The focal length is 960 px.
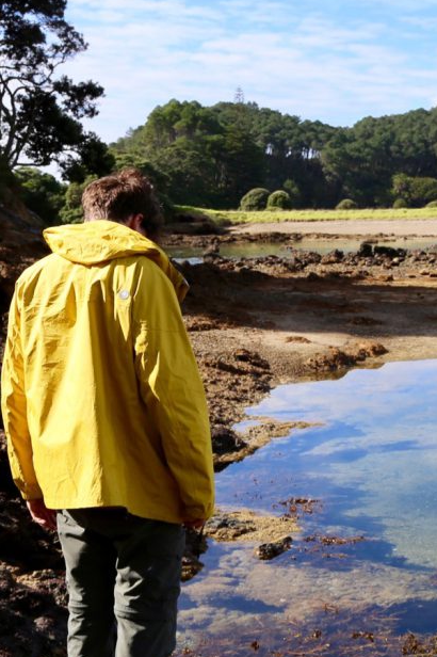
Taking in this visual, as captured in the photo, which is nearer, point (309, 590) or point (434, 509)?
point (309, 590)

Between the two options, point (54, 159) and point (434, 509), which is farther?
point (54, 159)

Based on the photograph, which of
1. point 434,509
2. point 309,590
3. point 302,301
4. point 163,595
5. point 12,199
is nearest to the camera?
point 163,595

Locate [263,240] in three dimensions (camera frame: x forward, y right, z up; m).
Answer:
(48.92, 2.31, 4.45)

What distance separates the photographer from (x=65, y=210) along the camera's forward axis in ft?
137

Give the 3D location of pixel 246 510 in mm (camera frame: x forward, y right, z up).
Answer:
(6424, 190, -1226)

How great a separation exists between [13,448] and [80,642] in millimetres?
669

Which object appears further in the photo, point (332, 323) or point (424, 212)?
point (424, 212)

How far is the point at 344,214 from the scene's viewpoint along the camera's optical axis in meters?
66.6

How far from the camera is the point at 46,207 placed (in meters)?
33.5

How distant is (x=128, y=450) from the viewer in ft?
9.49

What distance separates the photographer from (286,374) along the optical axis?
38.7ft

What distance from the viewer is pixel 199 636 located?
4488 mm

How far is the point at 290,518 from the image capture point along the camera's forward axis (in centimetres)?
619

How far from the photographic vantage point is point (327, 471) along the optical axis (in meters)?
7.25

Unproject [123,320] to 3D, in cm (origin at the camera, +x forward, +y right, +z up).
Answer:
(284, -28, 2)

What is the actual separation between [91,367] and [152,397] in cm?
21

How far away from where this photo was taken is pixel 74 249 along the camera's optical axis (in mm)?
2949

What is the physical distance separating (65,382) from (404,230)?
165 feet

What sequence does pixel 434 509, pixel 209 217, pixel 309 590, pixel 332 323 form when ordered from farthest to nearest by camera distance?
pixel 209 217 → pixel 332 323 → pixel 434 509 → pixel 309 590

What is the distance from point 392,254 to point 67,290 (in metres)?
29.6

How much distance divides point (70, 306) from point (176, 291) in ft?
1.09

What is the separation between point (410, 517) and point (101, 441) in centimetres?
373
